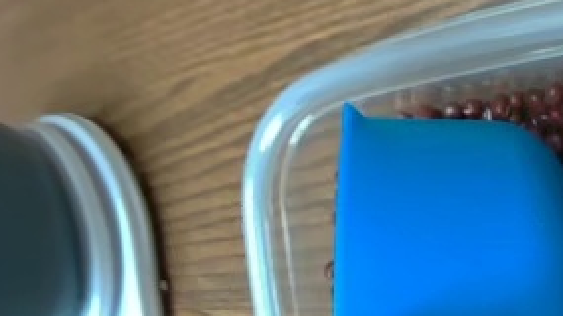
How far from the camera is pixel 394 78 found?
6.50 inches

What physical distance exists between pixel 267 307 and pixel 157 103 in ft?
0.600

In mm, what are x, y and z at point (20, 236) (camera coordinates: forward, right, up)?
(301, -116, -35)

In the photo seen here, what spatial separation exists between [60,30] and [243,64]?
0.560 feet

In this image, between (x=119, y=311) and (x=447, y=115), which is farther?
(x=119, y=311)

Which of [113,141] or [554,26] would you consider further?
[113,141]

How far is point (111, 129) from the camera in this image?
0.384 metres

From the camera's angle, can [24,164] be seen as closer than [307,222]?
No

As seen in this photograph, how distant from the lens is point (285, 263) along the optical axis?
0.647ft

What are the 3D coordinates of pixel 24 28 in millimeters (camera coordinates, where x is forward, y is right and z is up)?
(450, -170, 87)

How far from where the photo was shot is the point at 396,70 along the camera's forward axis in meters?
0.163

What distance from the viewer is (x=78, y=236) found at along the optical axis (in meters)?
0.330

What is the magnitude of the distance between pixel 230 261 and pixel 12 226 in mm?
98

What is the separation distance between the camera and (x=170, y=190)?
348 millimetres

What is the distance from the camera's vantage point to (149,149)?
14.09 inches

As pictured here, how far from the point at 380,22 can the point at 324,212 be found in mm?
83

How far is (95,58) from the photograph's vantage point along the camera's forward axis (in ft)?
1.279
